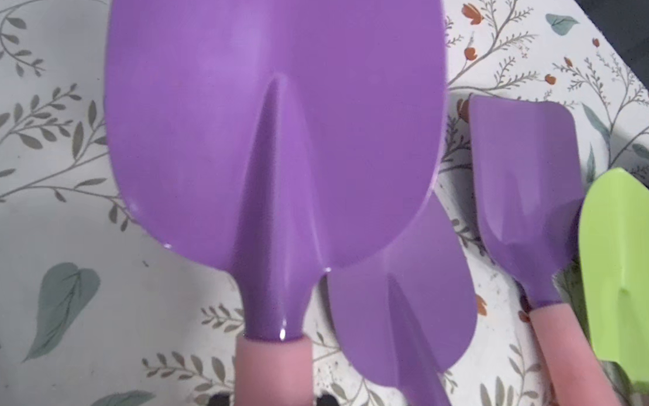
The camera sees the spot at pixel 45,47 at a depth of 150mm.
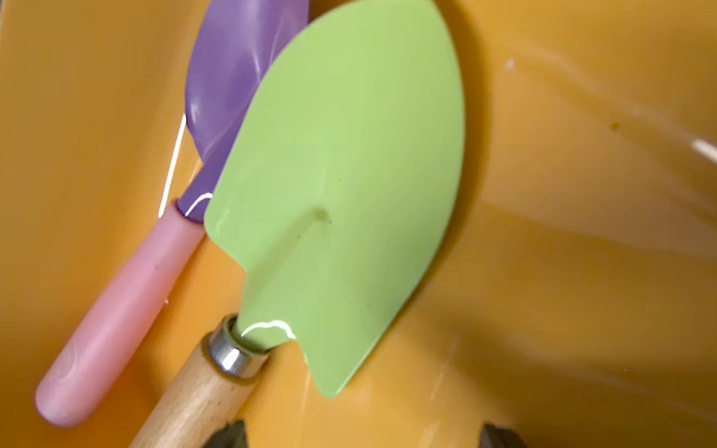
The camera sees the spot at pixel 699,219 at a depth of 80mm.
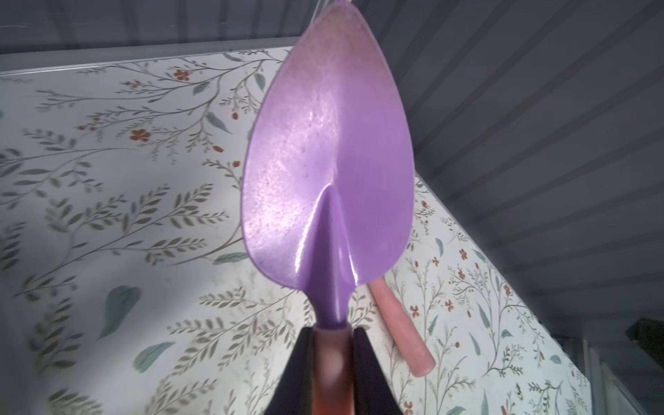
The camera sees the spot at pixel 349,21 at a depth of 74mm.
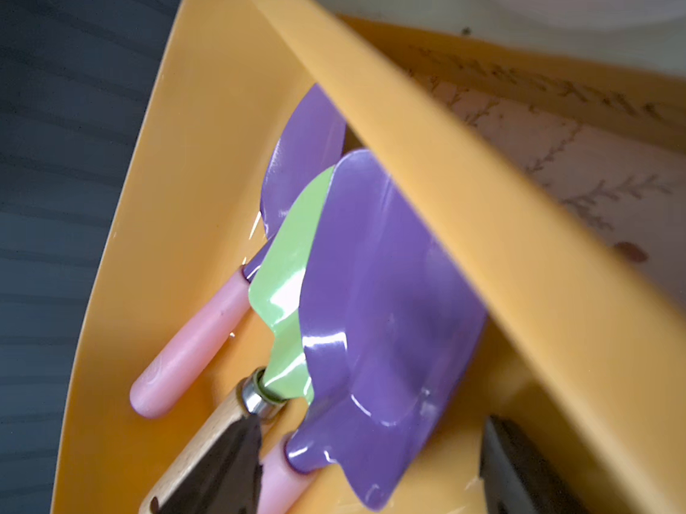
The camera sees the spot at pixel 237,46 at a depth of 174mm.
